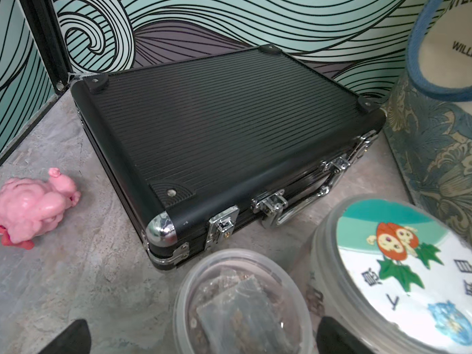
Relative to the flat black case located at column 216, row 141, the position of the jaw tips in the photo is lower.
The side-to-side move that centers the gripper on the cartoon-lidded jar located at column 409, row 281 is 9.4 cm to the right.
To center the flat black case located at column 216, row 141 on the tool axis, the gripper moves 1.2 cm to the right and 4.0 cm up.
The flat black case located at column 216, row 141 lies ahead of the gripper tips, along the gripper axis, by 12.8 cm.
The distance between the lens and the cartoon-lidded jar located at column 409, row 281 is 10.4 cm.
